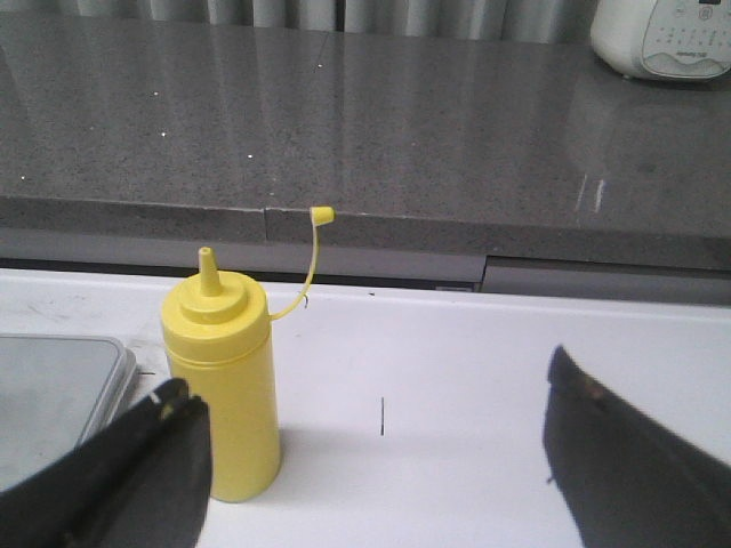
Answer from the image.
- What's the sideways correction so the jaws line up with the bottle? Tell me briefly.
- Probably 80 mm to the left.
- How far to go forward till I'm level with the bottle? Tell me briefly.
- That'd be 174 mm.
